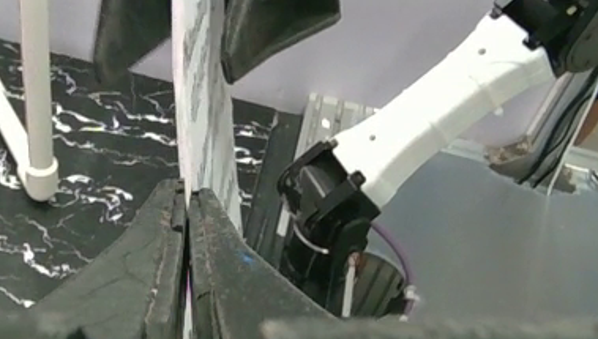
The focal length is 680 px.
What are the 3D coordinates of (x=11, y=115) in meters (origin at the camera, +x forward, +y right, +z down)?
(0.758, -0.336, -0.062)

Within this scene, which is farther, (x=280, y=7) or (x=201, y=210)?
(x=280, y=7)

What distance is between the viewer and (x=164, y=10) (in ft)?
1.02

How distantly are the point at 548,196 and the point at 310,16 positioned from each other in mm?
681

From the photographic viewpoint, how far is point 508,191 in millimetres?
901

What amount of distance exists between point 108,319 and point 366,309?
2.181 ft

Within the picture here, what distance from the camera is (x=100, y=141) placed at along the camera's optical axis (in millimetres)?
798

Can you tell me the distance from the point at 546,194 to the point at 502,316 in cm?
22.1

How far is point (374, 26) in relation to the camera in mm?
861

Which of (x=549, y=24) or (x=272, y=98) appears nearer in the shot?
(x=549, y=24)

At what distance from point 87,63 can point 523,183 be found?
0.59 meters

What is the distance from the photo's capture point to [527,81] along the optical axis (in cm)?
60.7

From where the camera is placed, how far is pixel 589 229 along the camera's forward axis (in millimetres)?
882

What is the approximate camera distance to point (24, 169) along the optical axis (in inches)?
27.12

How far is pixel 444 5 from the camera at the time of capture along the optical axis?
0.83 meters

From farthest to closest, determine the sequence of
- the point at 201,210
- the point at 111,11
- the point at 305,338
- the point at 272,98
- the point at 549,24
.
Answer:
the point at 272,98
the point at 549,24
the point at 111,11
the point at 201,210
the point at 305,338

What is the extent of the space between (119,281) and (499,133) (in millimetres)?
892

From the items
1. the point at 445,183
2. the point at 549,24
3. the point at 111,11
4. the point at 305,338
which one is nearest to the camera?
the point at 305,338

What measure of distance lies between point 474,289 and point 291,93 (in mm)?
348

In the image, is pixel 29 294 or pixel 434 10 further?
pixel 434 10

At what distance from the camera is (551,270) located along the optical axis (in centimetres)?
81.7

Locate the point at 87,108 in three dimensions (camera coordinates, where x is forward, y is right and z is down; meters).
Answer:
(0.838, -0.269, -0.077)

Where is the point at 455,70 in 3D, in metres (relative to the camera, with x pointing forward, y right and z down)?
(0.616, 0.134, -0.088)
